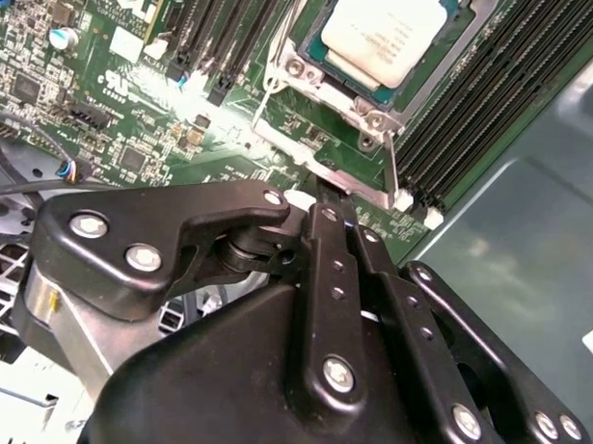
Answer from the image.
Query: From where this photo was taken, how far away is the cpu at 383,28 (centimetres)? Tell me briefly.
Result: Maybe 16.2cm.
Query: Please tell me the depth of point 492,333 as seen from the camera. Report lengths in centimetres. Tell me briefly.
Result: The camera is 10.7cm from point 492,333.
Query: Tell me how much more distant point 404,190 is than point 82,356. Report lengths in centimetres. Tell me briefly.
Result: Approximately 12.7cm.
